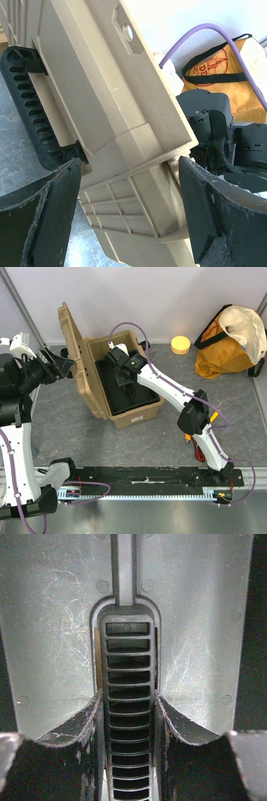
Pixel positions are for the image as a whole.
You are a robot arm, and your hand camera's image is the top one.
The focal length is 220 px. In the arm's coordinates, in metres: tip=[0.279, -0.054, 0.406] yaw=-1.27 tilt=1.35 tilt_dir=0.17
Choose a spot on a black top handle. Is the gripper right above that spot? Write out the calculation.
Black top handle: pixel (29, 111)
Going straight down, the gripper lands at: (35, 213)
Offset right in the image ~ -0.066 m
Offset up in the image ~ 0.065 m
Image right, in the arm's axes = (cos(yaw), sin(yaw)) = (cos(-1.27), sin(-1.27)) = (0.296, -0.955)
Image up, in the arm's axes = (-sin(yaw), cos(yaw)) = (0.955, 0.296)
Move = offset right * image right + offset up * image up = -0.066 * (0.296, -0.955) + 0.065 * (0.955, 0.296) = (0.043, 0.082) m
New position = tip + move = (0.279, -0.054) + (0.043, 0.082) = (0.322, 0.028) m
Distance to move = sqrt(0.043**2 + 0.082**2) = 0.093 m
Lined up (within 0.02 m)? 0.093 >= 0.02, so no
